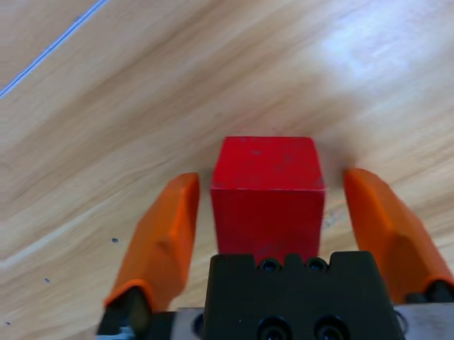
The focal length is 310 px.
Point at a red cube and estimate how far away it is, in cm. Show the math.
Location: (267, 202)
Edges: (211, 200), (324, 200)
Apparent size = 324 - 211 = 113 px
Actual size ≈ 4.0 cm
Distance from the camera = focal length × actual size / apparent size = 310 × 4.0 / 113 = 11.0 cm
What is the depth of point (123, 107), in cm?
13.5
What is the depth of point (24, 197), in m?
0.165
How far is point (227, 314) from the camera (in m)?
0.060
